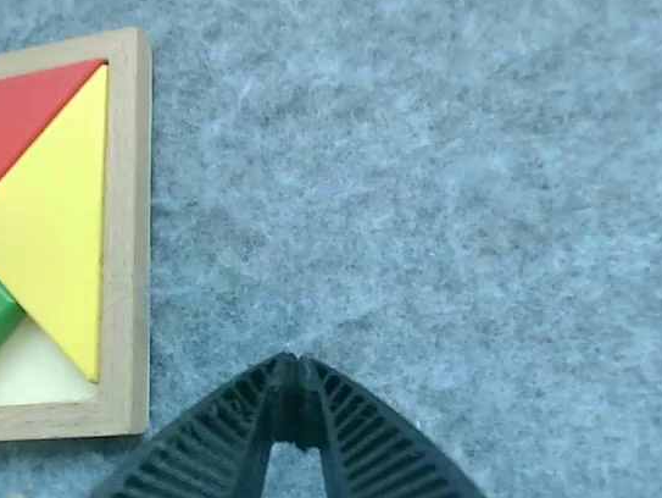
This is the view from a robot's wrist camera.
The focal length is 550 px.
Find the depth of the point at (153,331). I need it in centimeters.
15.5 cm

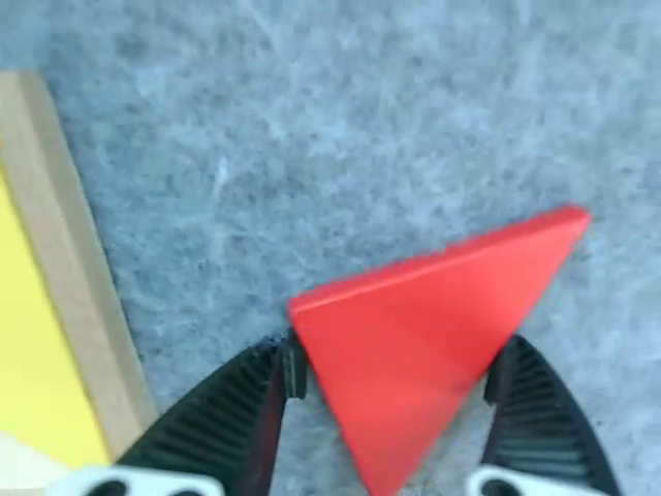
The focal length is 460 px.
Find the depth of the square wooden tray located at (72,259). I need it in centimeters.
10.0 cm

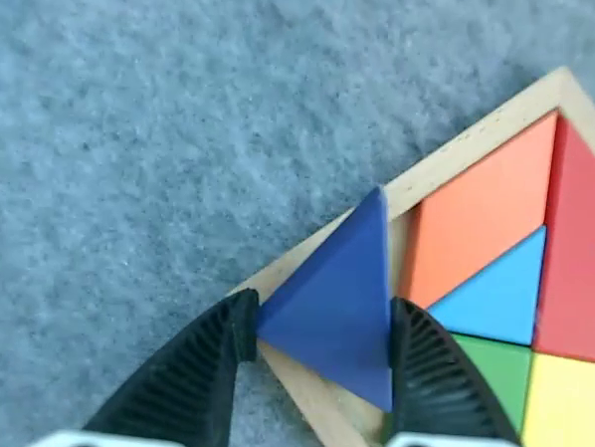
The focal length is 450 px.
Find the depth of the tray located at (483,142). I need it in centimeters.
12.7 cm

